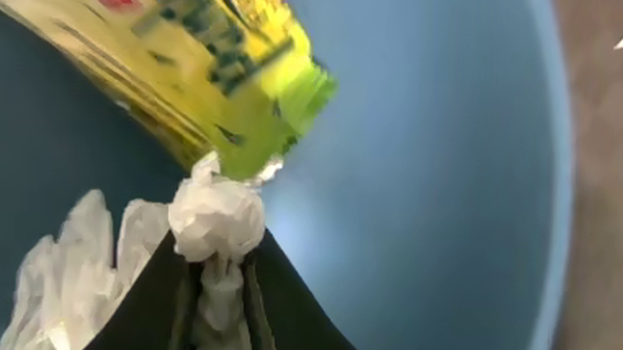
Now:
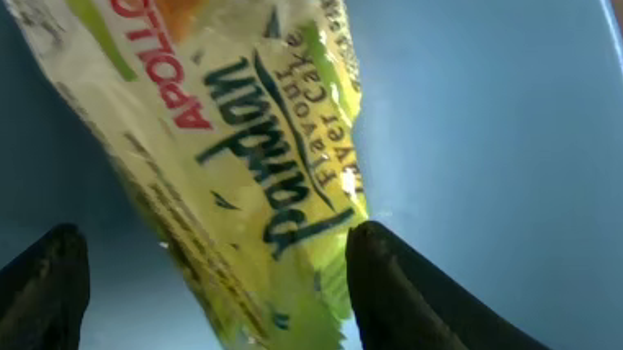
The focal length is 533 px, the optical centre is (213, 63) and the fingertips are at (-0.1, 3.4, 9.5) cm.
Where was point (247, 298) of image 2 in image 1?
[190, 123]
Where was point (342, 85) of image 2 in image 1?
out of view
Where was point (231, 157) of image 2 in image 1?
[162, 21]
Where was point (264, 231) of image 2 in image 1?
[209, 74]
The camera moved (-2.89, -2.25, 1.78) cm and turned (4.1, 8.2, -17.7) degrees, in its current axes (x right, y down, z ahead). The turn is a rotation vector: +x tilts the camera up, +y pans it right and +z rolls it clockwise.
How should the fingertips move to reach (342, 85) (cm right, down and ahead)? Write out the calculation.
Same point in image 1: out of view, so can't triangulate
Estimated depth ≈ 11.0 cm
Right of the camera = (x - centre x) · depth / focal length = (342 - 213) · 11.0 / 533 = 2.7 cm
Down from the camera = (y - centre y) · depth / focal length = (85 - 63) · 11.0 / 533 = 0.5 cm
Offset = (right, down, depth) - fingertips = (2.7, 0.5, 11.0) - (-0.1, 3.4, 9.5) = (2.8, -2.9, 1.5) cm
Between the fingers? no
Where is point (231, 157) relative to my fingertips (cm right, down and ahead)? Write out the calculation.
Same point in image 1: (162, 21)
Lens distortion: small
With the camera's turn undone = (162, 21) rotated by (-4.1, -8.2, 17.7) degrees = (95, 33)
Parallax in x = 95 - 231 = -136 px
Pixels from centre = 95 - 213 = -118 px
Depth = (focal length · move right - pixels from centre · move ahead) / parallax = (533 · (-2.89) - (-118) · 1.78) / (-136) = (-1540.37 - (-210.04)) / (-136) = -1330.33 / (-136) = 9.8 cm
Right of the camera = (x - centre x) · depth / focal length = (231 - 213) · 9.8 / 533 = 0.3 cm
Down from the camera = (y - centre y) · depth / focal length = (157 - 63) · 9.8 / 533 = 1.7 cm
Offset = (right, down, depth) - fingertips = (0.3, 1.7, 9.8) - (-0.1, 3.4, 9.5) = (0.4, -1.7, 0.3) cm
Between the fingers? maybe
